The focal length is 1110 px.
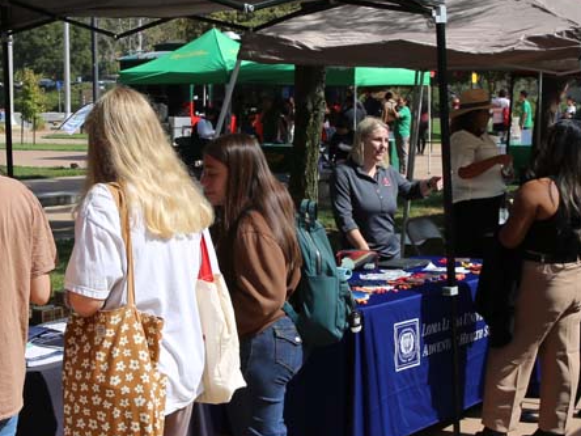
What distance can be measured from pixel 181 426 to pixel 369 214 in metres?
3.58

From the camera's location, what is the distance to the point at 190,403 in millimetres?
3716

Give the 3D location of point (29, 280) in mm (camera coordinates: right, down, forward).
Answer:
(-803, 193, 3393)

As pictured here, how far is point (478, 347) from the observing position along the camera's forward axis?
20.8 feet

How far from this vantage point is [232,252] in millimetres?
4111

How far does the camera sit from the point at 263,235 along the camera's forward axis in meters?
4.09

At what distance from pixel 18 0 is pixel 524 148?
18.6 meters

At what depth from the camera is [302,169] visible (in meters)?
11.5

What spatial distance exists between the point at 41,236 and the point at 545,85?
12352mm

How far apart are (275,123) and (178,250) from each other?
22.8m

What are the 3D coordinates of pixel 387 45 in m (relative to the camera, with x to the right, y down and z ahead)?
(0.67, -1.20, 7.78)

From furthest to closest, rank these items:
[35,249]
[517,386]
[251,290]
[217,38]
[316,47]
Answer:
[217,38], [316,47], [517,386], [251,290], [35,249]

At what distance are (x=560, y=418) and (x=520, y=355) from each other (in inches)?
17.5

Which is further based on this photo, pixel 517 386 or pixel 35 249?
pixel 517 386

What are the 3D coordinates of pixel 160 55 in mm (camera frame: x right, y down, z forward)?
(-2613, -3241, 22268)

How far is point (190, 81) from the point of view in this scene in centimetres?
1925

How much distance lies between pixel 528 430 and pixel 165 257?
345 centimetres

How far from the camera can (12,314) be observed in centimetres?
332

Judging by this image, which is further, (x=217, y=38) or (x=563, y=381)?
(x=217, y=38)

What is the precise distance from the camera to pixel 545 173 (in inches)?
225

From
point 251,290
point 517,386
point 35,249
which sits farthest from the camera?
point 517,386

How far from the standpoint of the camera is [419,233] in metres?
9.90

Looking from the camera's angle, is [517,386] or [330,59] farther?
[330,59]
